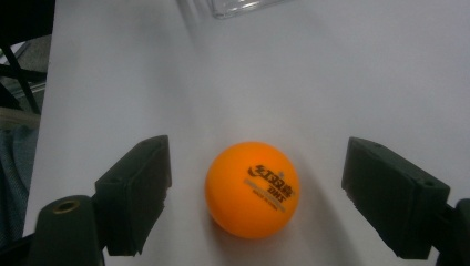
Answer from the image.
### Find the true width of the orange ball @ 252,181.
a: 2 cm b: 4 cm c: 6 cm
b

